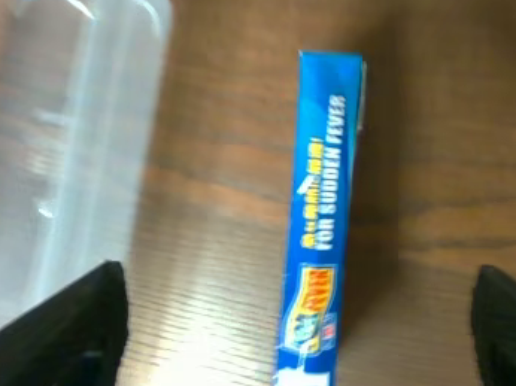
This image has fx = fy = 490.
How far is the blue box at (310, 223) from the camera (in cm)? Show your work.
Physical span ~ 2.2 cm
Opposite edges: (289, 222), (346, 226)
Span in the image = sqrt((346 - 289)**2 + (226 - 222)**2) = 57 px
Depth = focal length * physical span / span in the image = 490 * 2.2 / 57 = 18.9 cm
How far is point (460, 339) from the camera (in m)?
0.274
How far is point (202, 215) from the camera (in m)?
0.293
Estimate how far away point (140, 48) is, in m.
0.303
